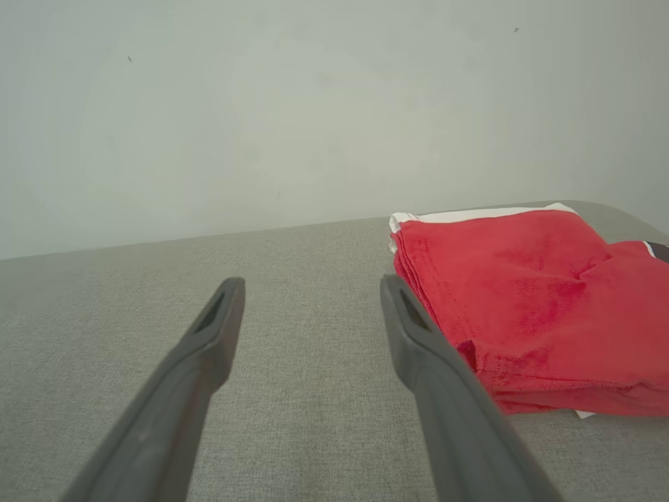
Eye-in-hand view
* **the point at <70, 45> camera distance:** 20.3 inches.
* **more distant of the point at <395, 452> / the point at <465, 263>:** The point at <465, 263>.
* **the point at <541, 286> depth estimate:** 8.5 inches.
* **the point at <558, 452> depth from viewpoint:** 6.8 inches.
